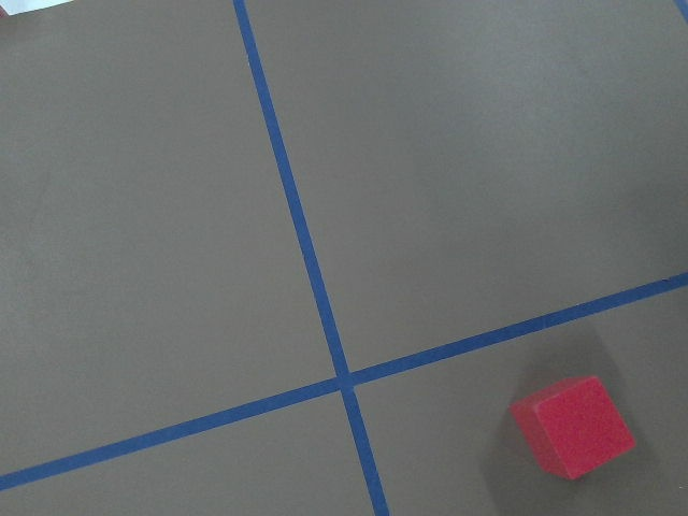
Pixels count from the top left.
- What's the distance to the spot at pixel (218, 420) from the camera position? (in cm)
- Maybe 37.0 centimetres.
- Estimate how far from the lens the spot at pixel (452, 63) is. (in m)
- About 0.449 metres from the camera.
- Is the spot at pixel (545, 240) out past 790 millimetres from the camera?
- nope
